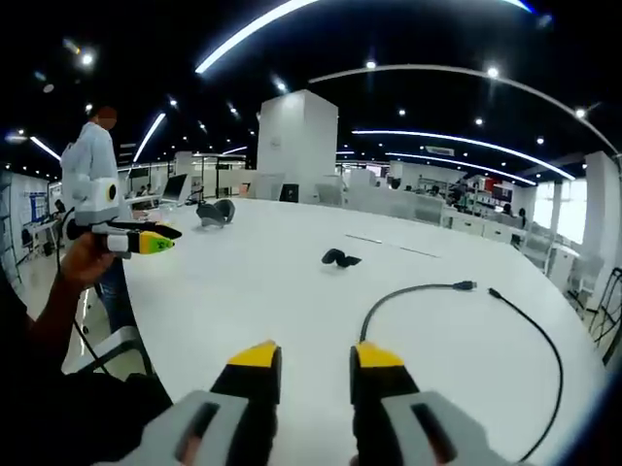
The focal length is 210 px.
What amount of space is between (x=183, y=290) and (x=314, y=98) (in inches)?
149.58

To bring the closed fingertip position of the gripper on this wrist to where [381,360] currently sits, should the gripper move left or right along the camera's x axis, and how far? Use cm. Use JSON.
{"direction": "right", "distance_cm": 2.5}

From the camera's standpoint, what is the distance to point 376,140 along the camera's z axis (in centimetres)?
563.5

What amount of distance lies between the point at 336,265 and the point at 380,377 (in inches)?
12.95

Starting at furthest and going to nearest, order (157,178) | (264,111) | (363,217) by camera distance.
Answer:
(157,178)
(264,111)
(363,217)

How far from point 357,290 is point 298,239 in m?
0.310

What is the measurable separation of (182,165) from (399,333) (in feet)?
28.006

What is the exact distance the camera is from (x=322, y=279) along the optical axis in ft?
1.139

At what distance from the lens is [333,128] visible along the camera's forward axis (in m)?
3.580

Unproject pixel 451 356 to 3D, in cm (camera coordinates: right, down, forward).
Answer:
(15.1, 12.0, 16.2)

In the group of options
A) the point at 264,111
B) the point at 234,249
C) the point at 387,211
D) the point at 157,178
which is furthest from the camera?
the point at 157,178

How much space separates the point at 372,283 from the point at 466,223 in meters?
2.327

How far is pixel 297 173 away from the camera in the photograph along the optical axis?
3.191m

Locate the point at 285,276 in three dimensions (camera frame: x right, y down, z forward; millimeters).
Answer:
(-47, 50, 350)

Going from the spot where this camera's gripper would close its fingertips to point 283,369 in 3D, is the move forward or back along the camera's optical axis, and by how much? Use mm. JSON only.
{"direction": "forward", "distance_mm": 33}

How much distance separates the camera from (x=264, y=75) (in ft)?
8.168

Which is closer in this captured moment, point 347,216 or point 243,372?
point 243,372

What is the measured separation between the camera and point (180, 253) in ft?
1.369

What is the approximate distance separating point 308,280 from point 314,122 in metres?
3.585

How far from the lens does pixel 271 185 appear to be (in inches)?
72.55

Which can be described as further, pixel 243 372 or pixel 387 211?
pixel 387 211

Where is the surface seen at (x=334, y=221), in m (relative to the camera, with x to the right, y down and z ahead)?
(0.097, -0.112, 0.893)

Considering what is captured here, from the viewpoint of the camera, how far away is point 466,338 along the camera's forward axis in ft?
0.603

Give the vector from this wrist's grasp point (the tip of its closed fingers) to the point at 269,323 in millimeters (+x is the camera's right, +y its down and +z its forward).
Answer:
(-61, 34, 96)

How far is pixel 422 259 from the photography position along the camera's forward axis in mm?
464

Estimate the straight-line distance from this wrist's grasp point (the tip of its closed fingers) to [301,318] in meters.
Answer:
0.116

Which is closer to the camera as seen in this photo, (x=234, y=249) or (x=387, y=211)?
(x=234, y=249)
